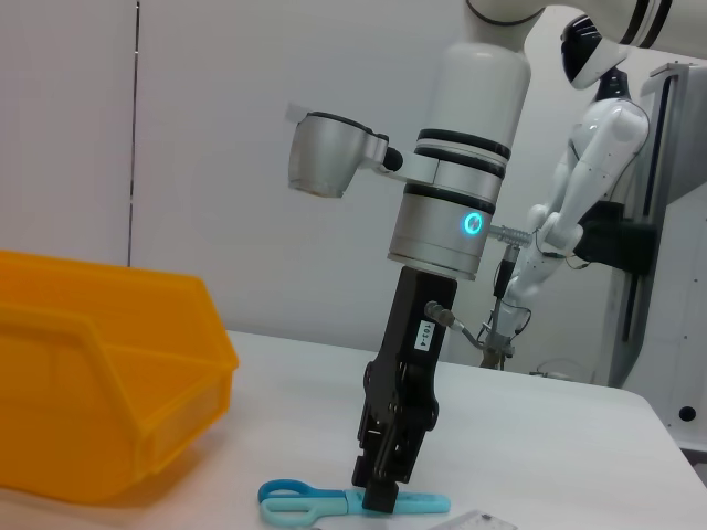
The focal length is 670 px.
Find which of point (413, 446) and point (518, 448) lies farther from the camera.
Point (518, 448).
Find the real distance, not the image one, between point (98, 189) and point (413, 446).
56.8 cm.
In this image, which is closer: point (363, 491) or point (559, 99)?
Point (363, 491).
